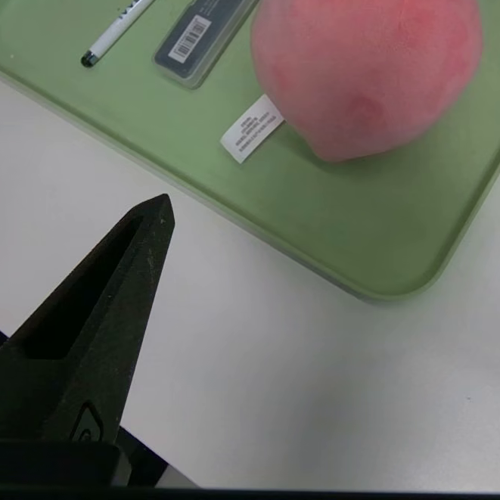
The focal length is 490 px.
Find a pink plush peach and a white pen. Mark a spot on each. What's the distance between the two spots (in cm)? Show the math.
Pink plush peach: at (368, 45), depth ≈ 23.3 cm
White pen: at (142, 1), depth ≈ 34.7 cm
Offset across the image ≈ 16.6 cm
Depth offset = 34.7 - 23.3 = 11.4 cm
Straight-line distance = sqrt(offset across the image^2 + depth offset^2) = sqrt(16.6^2 + 11.4^2) = 20.1 cm
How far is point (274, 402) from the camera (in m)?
0.285
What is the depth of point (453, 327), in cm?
27.9
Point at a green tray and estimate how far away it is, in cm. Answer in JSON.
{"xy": [368, 217], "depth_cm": 29.7}
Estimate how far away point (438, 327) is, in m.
0.280
